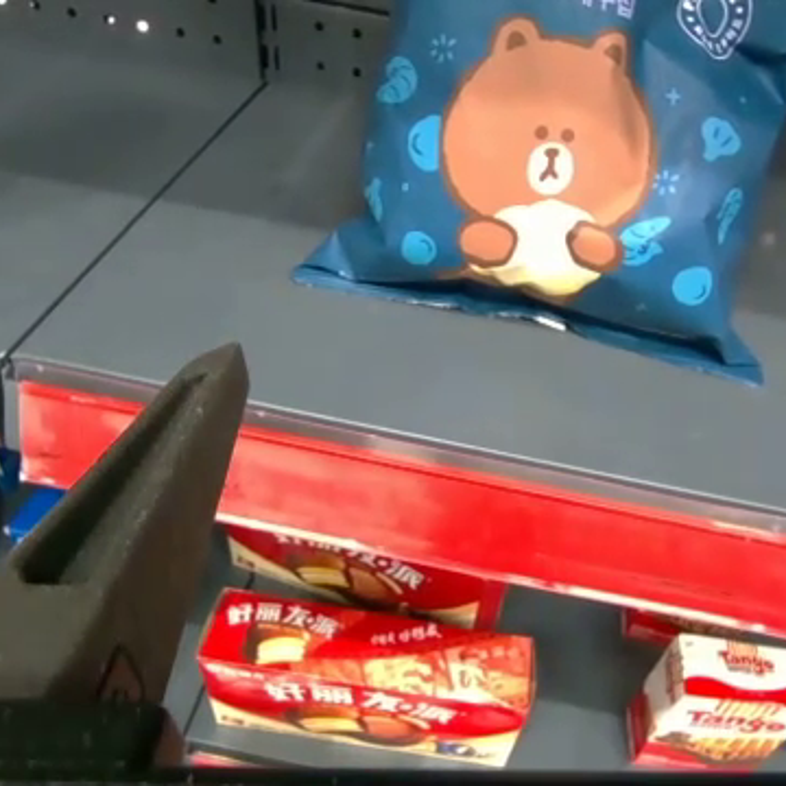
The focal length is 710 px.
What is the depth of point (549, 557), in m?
0.275
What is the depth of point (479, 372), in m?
0.296
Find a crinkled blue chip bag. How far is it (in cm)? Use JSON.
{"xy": [577, 116], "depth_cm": 26.9}
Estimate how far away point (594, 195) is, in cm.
28.0
